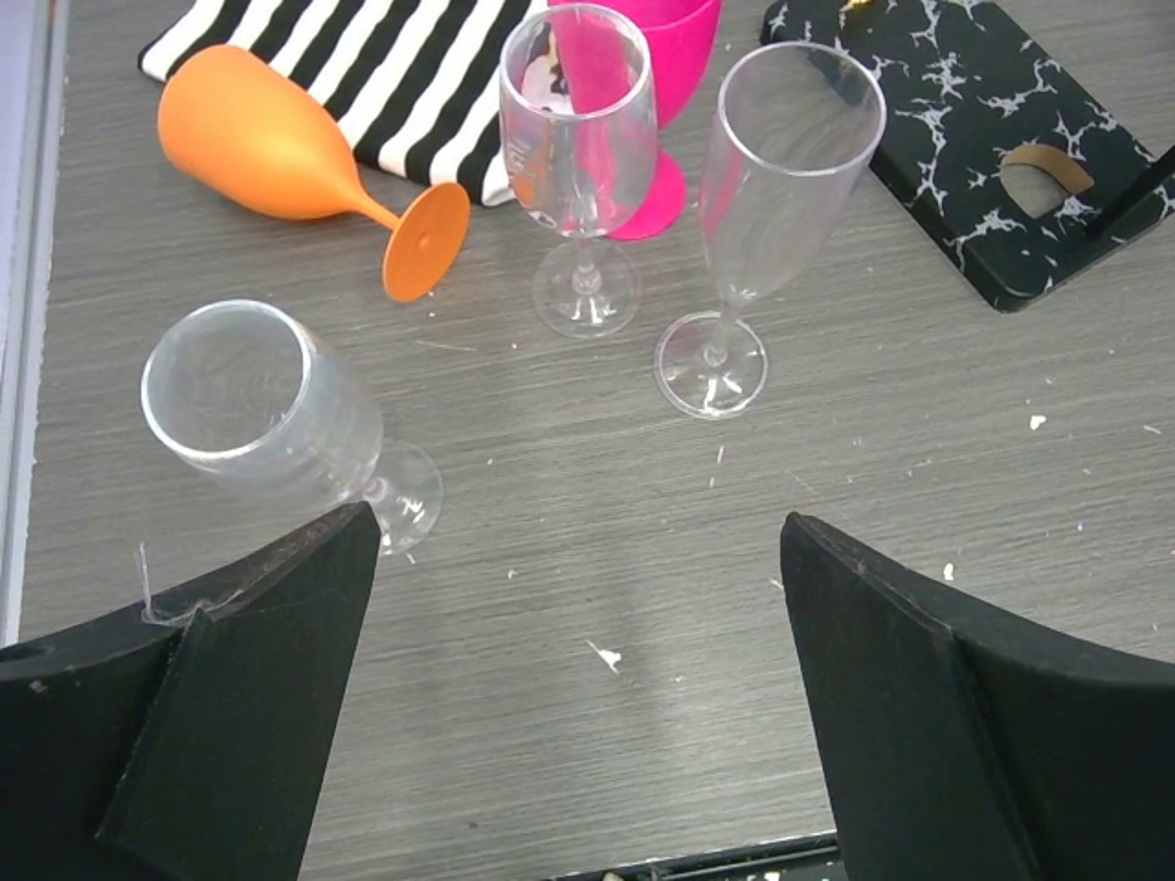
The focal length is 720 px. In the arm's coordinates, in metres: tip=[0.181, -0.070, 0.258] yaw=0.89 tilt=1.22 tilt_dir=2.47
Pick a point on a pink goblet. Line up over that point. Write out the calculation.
Pink goblet: at (680, 28)
Where the gripper would land: (596, 628)
Gap right in the image ~ 0.037 m
Gap up in the image ~ 0.229 m
Image right, in the arm's axes = (cos(yaw), sin(yaw)) = (cos(0.89), sin(0.89)) = (0.629, 0.777)
Image up, in the arm's axes = (-sin(yaw), cos(yaw)) = (-0.777, 0.629)
Move = gap right * image right + gap up * image up = 0.037 * (0.629, 0.777) + 0.229 * (-0.777, 0.629) = (-0.155, 0.173) m
Target = tip + move = (0.181, -0.070) + (-0.155, 0.173) = (0.026, 0.103) m
Length of the move = sqrt((-0.155)**2 + 0.173**2) = 0.232 m
Lined up before moving (within 0.02 m)? 0.232 >= 0.02, so no
